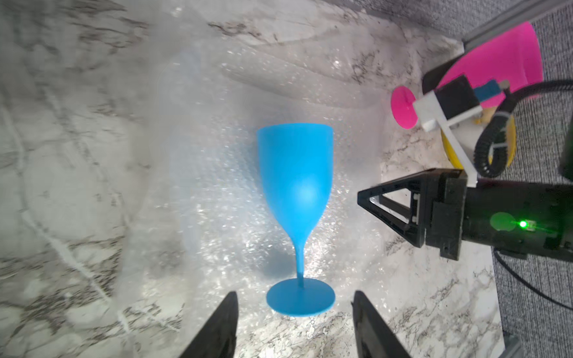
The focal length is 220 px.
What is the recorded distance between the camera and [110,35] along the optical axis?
209 millimetres

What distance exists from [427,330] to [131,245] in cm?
48.5

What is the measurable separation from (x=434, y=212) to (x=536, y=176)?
1.722 feet

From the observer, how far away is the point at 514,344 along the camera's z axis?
53.0cm

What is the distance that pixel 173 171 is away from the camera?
0.225m

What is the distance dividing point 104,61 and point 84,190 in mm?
111

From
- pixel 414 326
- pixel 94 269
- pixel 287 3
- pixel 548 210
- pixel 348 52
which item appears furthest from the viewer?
pixel 414 326

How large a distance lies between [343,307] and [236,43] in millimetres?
356

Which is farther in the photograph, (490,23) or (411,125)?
(490,23)

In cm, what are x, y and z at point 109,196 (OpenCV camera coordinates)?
(-16.1, 1.5, 20.2)

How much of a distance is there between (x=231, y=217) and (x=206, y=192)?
0.125 feet

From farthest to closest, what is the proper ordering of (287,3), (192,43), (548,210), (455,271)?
(455,271)
(287,3)
(192,43)
(548,210)

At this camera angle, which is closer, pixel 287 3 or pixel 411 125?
pixel 287 3

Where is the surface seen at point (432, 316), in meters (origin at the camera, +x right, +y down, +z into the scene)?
(0.274, 0.240, 0.401)

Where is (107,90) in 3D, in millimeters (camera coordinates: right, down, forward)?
(-165, -77, 206)

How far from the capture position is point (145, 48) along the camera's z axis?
22.1 cm

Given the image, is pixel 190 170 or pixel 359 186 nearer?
pixel 190 170

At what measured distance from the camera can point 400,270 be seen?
0.367 metres

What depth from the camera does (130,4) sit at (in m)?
0.217

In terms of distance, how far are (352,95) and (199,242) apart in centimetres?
29.0

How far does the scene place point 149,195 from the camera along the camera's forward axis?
0.215 metres

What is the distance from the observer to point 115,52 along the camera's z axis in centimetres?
21.0

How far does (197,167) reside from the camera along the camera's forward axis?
0.774ft
